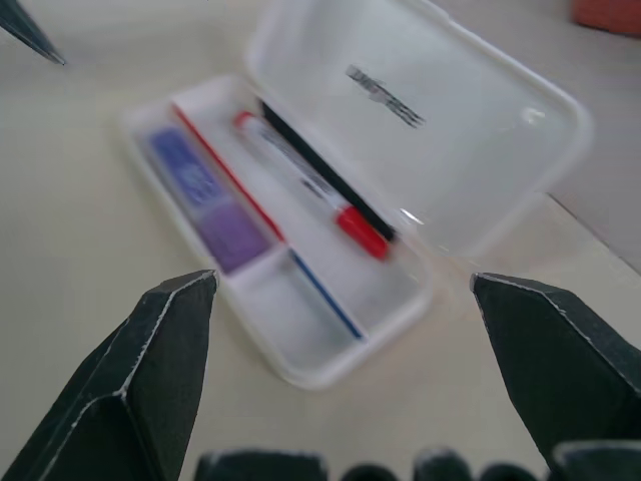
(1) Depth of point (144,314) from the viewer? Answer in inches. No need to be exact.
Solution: 3 inches
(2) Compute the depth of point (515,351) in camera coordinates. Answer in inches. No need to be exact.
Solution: 3 inches
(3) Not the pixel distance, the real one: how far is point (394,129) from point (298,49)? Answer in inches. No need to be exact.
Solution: 3 inches
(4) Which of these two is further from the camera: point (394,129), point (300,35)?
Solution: Point (300,35)
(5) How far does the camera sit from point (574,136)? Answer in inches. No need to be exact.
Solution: 6 inches
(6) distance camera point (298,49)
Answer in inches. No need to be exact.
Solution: 10 inches
